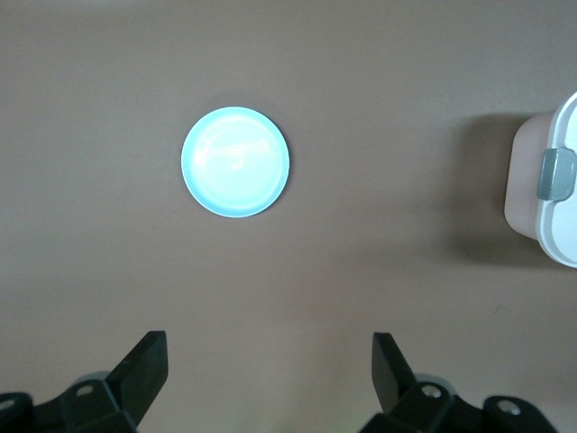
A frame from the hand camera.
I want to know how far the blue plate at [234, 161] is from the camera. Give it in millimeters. 601 mm
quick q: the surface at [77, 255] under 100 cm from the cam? yes
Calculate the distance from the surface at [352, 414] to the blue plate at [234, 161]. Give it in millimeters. 521 mm
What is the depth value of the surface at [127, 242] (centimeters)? 63.7 cm
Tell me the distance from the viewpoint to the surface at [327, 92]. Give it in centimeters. 58.2 cm
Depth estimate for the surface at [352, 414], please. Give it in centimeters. 66.3 cm
